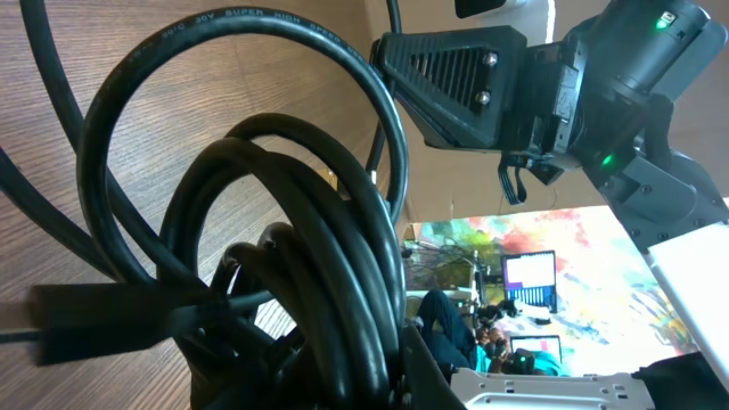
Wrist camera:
Find the depth of the point at (453, 113). Measure in centimeters. Use a full sentence.
=> From where the picture was taken, the point at (453, 113) is about 19.9 cm away.
which one closer to camera, the point at (581, 54) or the point at (660, 322)? Use a full sentence.
=> Of the point at (660, 322) and the point at (581, 54), the one nearer the lens is the point at (581, 54).
What's the as-the-crow-flies distance from the point at (35, 185) to the point at (453, 113)? Measure in centimeters. Use a full sentence.
=> The vector from the point at (35, 185) to the point at (453, 113) has a length of 23.3 cm.
Estimate the camera's range to the point at (35, 185). Measure in centimeters. Use a full sentence.
=> The distance from the camera to the point at (35, 185) is 20.2 cm.
Camera distance of the point at (163, 354)? Measure in centimeters. Use a full sentence.
=> Relative to the camera, the point at (163, 354) sits at a depth of 26.8 cm.
How far is it from the point at (581, 54) over to the point at (660, 322)? Measure in centimeters. Use a full sentence.
=> The straight-line distance between the point at (581, 54) and the point at (660, 322) is 278.2 cm.
Need to know the nearer one: the point at (550, 346) or the point at (304, 158). Use a full sentence.
=> Of the point at (550, 346) and the point at (304, 158), the one in front from the camera's view is the point at (304, 158).
how far apart the point at (304, 158) and the point at (550, 346)
Measure in centimeters. Use a full sentence.
=> The point at (304, 158) and the point at (550, 346) are 254.7 cm apart.
